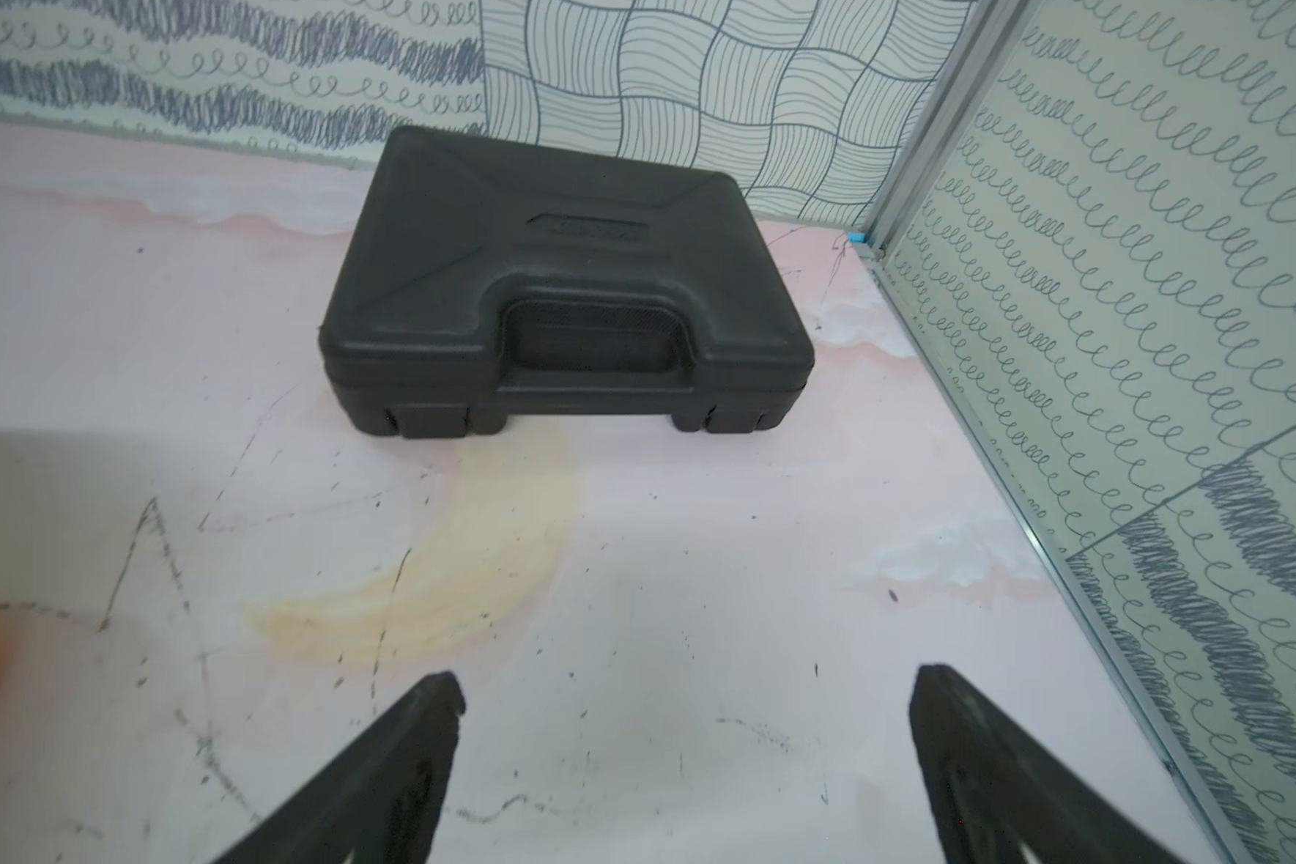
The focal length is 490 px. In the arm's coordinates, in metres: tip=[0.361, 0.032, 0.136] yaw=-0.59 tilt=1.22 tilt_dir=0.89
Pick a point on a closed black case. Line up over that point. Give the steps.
Closed black case: at (565, 288)
Spot straight below the gripper: (609, 797)
Gap right in the image ≈ -0.051 m
Gap up in the image ≈ 0.195 m
Image right, in the arm's axes = (cos(yaw), sin(yaw)) = (cos(-0.59), sin(-0.59)) = (0.831, -0.556)
Image up, in the arm's axes = (-sin(yaw), cos(yaw)) = (0.556, 0.831)
Move = gap right × image right + gap up × image up = -0.051 × (0.831, -0.556) + 0.195 × (0.556, 0.831) = (0.066, 0.190) m
Target = tip + move = (0.361, 0.032) + (0.066, 0.190) = (0.427, 0.222) m
Length of the move = √(0.066² + 0.190²) = 0.201 m
Lined up to begin with (within 0.02 m)? 0.201 ≥ 0.02, so no
